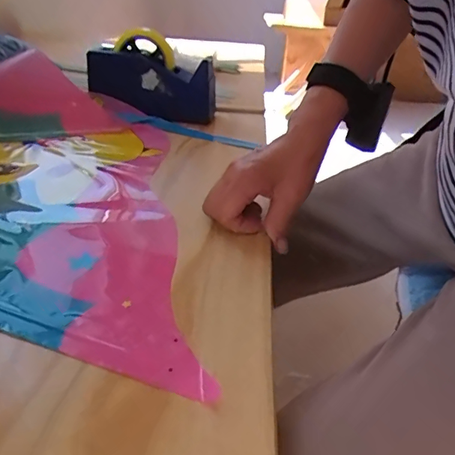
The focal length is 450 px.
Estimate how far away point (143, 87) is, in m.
0.685
